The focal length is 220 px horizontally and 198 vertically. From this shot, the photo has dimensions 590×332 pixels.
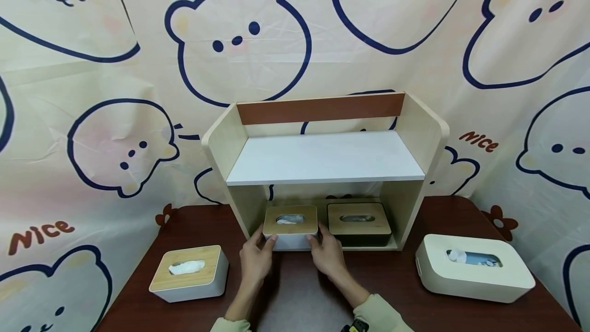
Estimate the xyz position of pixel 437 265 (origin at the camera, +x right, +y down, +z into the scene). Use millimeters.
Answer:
(285, 230, 459)

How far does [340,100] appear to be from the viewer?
0.507 metres

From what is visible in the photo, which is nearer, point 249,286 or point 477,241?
point 249,286

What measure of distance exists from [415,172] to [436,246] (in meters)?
0.185

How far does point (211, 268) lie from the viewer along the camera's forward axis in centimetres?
48.9

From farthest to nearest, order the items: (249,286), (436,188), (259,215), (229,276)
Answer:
(436,188) > (259,215) > (229,276) > (249,286)

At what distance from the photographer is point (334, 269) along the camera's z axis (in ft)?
1.430

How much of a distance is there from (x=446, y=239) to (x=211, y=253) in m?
0.539

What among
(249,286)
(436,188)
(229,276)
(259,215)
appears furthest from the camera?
(436,188)

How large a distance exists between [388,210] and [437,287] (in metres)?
0.231

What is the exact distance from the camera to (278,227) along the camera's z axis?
0.559 meters

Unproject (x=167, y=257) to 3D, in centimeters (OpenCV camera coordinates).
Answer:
(-31.2, 23.7, 51.7)

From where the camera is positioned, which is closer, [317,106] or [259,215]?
[317,106]

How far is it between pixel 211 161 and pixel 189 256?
0.286 meters

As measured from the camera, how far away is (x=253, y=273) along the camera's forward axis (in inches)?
17.58

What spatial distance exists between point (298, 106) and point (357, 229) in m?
0.375

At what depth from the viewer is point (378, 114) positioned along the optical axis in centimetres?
51.3

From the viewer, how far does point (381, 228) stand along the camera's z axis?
0.565m

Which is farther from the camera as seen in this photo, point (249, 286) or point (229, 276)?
point (229, 276)

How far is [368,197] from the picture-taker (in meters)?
0.732

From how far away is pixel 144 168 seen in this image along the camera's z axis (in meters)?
0.589

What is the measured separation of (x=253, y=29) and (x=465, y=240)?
2.168 feet

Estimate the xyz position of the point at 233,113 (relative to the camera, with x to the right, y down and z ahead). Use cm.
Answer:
(-15.0, -13.3, 49.4)
